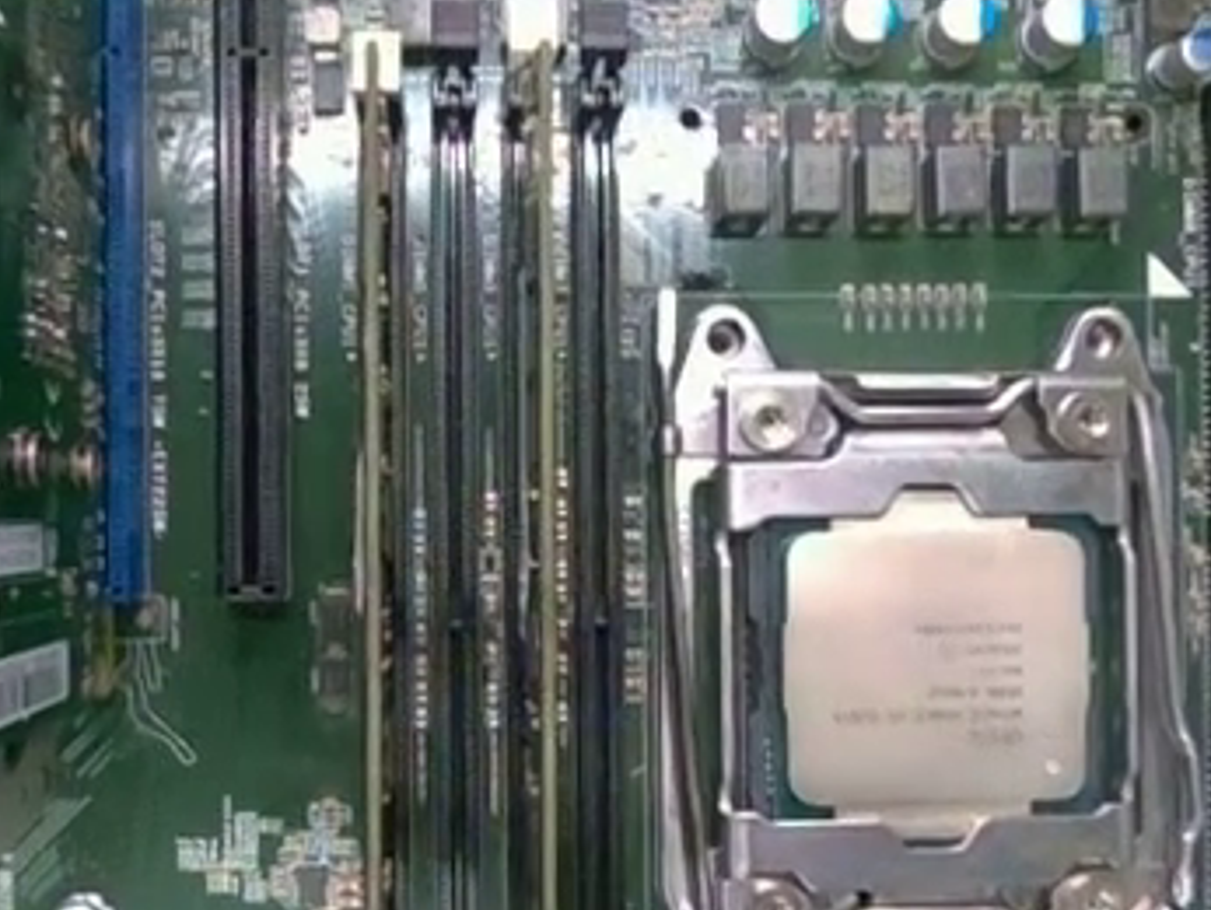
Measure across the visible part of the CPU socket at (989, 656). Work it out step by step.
Real size ≈ 7.6 cm
Edge pixels: (659, 656), (1184, 656)
Size in the image = 1184 − 659 = 525 px
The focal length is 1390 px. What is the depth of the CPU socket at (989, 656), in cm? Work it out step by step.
Depth = focal length × real size ÷ size in the image = 1390 × 7.6 ÷ 525 = 20.1 cm
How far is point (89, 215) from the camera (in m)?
0.180
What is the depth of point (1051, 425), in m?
0.198
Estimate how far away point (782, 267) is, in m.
0.202
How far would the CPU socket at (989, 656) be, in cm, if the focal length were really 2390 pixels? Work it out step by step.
Depth = focal length × real size ÷ size in the image = 2390 × 7.6 ÷ 525 = 34.6 cm
